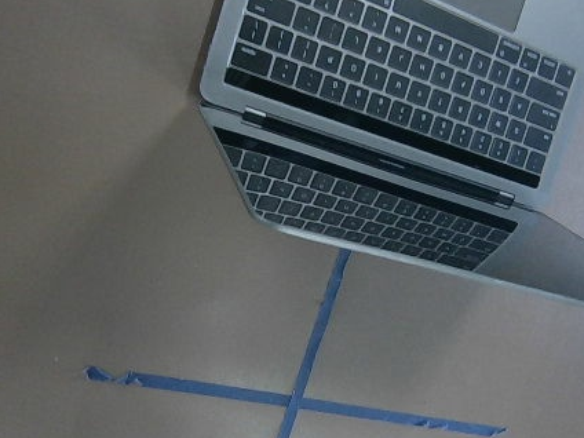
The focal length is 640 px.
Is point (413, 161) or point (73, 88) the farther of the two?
point (413, 161)

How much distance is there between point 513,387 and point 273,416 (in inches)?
8.91

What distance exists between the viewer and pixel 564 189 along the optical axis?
54.6cm

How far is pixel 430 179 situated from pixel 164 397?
0.839 ft

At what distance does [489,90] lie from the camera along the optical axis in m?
0.494

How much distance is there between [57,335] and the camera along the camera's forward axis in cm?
43.5

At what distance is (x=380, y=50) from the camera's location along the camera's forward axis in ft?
1.505

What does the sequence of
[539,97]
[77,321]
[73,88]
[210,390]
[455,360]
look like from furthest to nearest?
1. [455,360]
2. [539,97]
3. [210,390]
4. [77,321]
5. [73,88]

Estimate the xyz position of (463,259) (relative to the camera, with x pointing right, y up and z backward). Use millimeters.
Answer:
(81, -19, -300)

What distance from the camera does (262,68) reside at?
434 millimetres

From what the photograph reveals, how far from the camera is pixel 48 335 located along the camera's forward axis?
43.3 centimetres

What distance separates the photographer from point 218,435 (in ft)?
1.596

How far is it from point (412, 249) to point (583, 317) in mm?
371

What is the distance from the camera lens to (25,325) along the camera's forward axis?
42.8 centimetres

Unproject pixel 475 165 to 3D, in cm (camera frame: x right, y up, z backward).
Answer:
(14.6, 4.2, -50.2)

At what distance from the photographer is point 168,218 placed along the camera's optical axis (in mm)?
444

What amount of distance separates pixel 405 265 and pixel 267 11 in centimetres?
22.1

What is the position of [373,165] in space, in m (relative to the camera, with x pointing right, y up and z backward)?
(0.059, 0.038, -0.461)

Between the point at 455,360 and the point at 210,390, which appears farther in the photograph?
the point at 455,360

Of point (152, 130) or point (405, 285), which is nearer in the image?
point (152, 130)

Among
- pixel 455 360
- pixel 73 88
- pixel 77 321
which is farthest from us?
pixel 455 360

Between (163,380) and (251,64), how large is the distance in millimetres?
232

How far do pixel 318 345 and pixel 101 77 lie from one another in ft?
0.820
